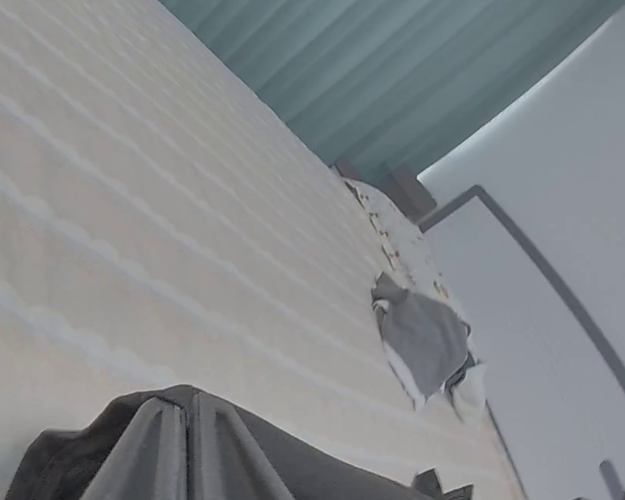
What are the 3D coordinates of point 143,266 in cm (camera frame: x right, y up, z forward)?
(-12.8, -1.4, 28.6)

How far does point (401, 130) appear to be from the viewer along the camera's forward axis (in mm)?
1961

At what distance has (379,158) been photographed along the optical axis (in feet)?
6.703

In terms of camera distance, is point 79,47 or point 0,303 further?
point 79,47

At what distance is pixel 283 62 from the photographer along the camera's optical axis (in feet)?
5.089

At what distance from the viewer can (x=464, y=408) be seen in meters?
0.968

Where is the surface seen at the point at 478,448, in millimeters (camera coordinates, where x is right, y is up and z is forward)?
(441, -498, 984)

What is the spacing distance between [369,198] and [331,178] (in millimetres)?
255

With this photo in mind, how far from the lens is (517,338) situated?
146.3 cm

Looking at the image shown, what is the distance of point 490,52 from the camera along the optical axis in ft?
5.755

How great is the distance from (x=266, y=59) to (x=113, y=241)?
4.828 ft

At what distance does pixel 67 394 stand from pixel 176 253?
178 millimetres

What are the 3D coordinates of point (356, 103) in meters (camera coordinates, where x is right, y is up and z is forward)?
(0.222, 0.656, 1.783)

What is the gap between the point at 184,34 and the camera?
0.923m

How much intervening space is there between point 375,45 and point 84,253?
1681 millimetres

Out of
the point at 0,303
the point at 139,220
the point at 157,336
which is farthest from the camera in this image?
the point at 139,220

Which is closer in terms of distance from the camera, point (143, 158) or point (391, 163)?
point (143, 158)

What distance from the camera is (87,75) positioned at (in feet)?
1.193

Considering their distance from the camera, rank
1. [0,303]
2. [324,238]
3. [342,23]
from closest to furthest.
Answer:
[0,303]
[324,238]
[342,23]

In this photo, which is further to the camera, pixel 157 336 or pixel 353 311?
pixel 353 311

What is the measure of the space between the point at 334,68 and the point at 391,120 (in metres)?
0.417

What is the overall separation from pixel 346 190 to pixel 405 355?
847mm

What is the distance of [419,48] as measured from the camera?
1670 millimetres
